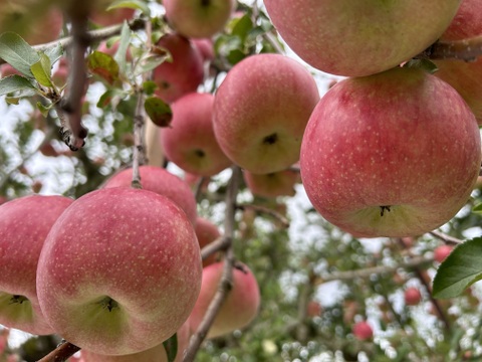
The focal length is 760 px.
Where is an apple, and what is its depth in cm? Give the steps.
Position in the image: (119, 272)
Edges: (69, 340), (170, 201)
Size in pixels = sqrt((170 - 69)^2 + (340 - 201)^2) = 172 px
Physical size: about 8.3 cm
Distance = focal length * physical size / size in pixels = 760 * 8.3 / 172 = 36.7 cm
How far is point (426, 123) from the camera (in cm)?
34.5
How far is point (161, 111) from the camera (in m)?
0.502
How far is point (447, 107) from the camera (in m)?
0.348
